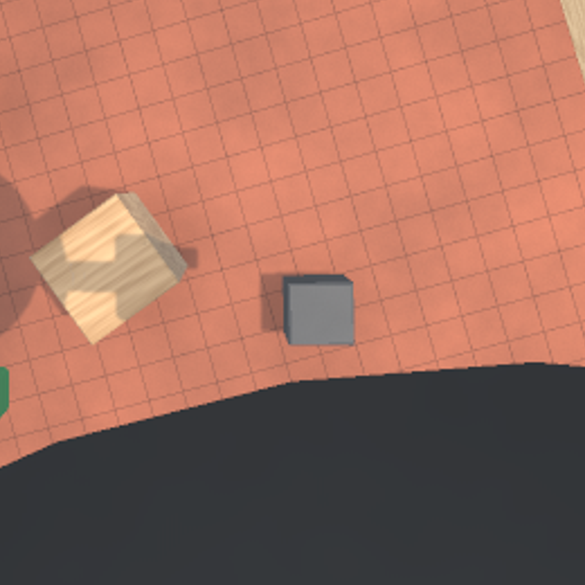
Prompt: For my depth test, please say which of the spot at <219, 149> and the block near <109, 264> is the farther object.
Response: The spot at <219, 149>.

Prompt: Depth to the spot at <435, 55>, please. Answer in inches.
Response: 9.5 in.

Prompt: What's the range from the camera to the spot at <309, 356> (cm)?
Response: 26.6 cm.

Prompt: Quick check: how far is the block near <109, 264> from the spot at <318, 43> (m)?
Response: 0.151 m.

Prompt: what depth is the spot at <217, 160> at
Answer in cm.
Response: 23.7 cm.

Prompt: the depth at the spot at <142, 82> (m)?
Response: 0.222 m.

